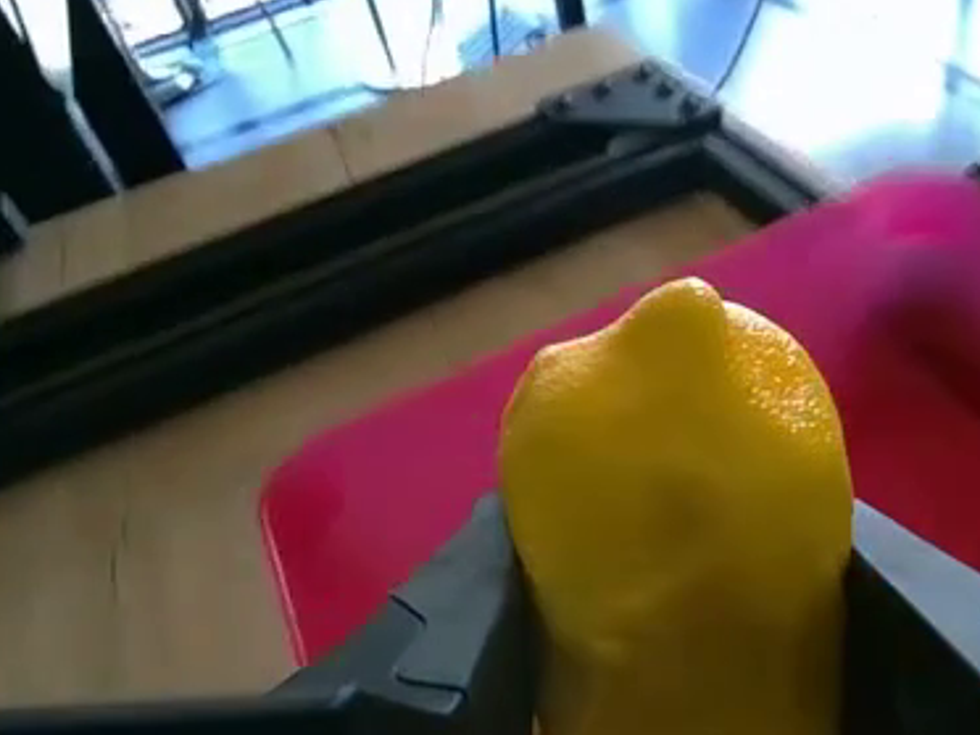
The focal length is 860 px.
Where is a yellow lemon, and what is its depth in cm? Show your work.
Location: (670, 438)
Edge pixels: (528, 573), (848, 521)
Apparent size = √((848 - 528)² + (573 - 521)²) = 324 px
Real size ≈ 3.3 cm
Depth = focal length · real size / apparent size = 860 · 3.3 / 324 = 8.8 cm
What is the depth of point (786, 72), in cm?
222.3
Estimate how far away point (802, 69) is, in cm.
222.3
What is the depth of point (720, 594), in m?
0.086
